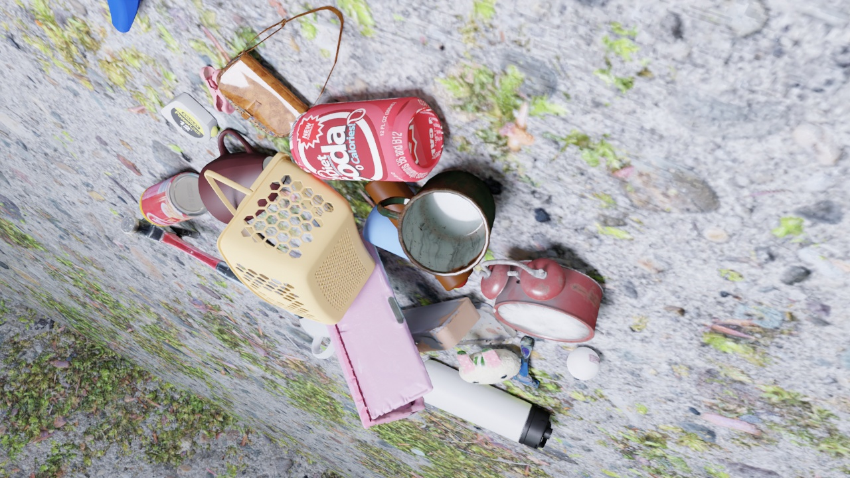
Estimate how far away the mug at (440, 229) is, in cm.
58.6
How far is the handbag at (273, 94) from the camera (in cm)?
58.5
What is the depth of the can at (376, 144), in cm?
57.6
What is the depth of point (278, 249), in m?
0.623
